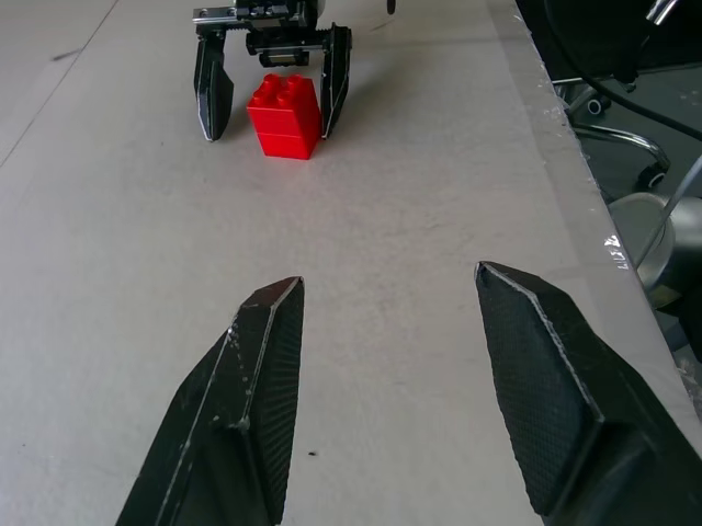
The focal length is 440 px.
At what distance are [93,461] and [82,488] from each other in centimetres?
1.0

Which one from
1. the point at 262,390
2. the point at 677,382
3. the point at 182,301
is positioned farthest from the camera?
the point at 182,301

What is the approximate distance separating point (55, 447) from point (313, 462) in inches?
4.62

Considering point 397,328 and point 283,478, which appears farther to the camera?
point 397,328

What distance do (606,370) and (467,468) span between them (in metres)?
0.109

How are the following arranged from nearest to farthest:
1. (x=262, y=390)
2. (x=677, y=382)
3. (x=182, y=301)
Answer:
1. (x=262, y=390)
2. (x=677, y=382)
3. (x=182, y=301)

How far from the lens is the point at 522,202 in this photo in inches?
8.61

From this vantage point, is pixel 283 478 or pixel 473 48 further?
pixel 473 48

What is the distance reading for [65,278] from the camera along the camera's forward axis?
0.243m

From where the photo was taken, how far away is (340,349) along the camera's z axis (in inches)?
7.49

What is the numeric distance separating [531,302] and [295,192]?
0.194 metres

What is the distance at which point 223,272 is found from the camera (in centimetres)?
22.7

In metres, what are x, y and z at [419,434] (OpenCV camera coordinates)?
(0.026, 0.065, 0.164)

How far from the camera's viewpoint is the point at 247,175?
265 millimetres

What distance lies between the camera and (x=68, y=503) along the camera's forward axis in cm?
17.2

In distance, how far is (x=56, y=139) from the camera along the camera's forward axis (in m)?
0.319

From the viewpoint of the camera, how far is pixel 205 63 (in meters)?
0.275

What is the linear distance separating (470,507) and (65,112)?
1.263 feet

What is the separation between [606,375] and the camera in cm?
6.2

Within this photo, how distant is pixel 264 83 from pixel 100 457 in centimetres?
20.8

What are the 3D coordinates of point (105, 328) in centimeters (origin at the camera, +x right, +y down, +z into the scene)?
(-12.5, 3.3, 21.9)

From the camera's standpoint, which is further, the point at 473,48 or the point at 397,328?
the point at 473,48

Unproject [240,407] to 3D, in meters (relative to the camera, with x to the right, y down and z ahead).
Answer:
(-0.016, 0.020, 0.061)
